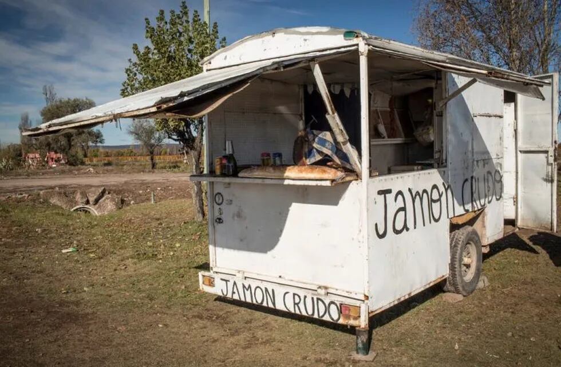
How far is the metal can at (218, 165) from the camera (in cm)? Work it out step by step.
Opposite edges: (218, 156), (218, 175)
True size ≈ 19.2 cm
Size in the image = 175 - 156 = 19 px
Focal length ≈ 500 px
Depth = focal length × true size / size in the image = 500 × 19.2 / 19 = 505.3 cm
